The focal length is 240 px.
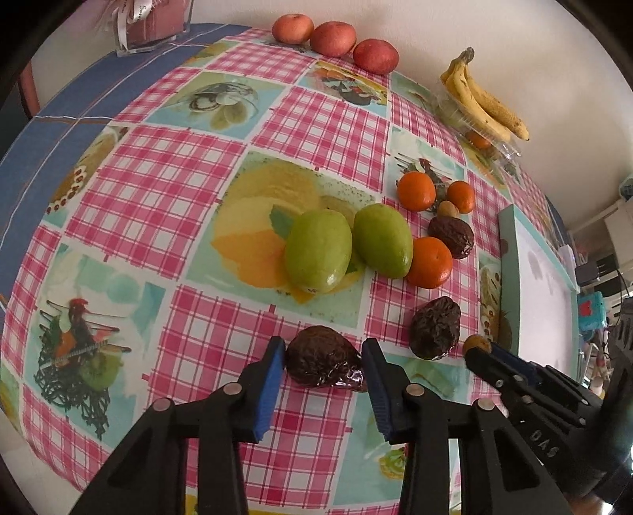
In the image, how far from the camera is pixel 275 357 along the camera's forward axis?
0.10 meters

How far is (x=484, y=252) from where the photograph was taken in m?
0.23

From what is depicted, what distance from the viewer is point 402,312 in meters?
0.17

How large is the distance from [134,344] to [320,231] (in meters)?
0.13

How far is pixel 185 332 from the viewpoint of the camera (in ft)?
0.40

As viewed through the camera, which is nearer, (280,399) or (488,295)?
(280,399)

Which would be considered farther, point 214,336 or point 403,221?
point 403,221

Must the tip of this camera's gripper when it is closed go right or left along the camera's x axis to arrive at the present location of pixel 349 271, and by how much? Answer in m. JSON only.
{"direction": "right", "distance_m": 0.020}

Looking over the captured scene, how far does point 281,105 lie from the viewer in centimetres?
19.8

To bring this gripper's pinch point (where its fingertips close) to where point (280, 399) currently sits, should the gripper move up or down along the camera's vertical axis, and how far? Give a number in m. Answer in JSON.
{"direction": "down", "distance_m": 0.034}

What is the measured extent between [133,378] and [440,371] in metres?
0.21

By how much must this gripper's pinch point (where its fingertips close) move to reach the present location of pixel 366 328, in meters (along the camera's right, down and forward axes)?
(0.030, -0.002, 0.026)

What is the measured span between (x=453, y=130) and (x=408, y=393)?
41.6cm

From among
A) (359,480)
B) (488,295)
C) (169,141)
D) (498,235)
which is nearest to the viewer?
(359,480)

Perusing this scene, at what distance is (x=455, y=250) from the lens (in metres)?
0.18

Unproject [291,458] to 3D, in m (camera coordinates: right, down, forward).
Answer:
(-0.017, 0.106, 0.114)

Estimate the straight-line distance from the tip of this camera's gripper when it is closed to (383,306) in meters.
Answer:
0.06

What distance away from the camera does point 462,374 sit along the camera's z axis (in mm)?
171

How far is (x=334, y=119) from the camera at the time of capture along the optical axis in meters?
0.21

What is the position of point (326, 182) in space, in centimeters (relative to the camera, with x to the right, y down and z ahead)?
(0.5, -7.6, 18.2)

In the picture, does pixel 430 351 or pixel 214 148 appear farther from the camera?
pixel 214 148

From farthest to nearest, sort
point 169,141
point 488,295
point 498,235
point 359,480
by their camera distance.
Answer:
point 498,235
point 488,295
point 169,141
point 359,480

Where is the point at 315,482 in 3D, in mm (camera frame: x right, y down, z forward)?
(-3, 126, 111)

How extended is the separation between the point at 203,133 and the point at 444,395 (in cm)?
29.4

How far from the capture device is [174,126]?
0.16m

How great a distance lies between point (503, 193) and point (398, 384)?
36.7cm

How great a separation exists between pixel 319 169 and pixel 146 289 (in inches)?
6.13
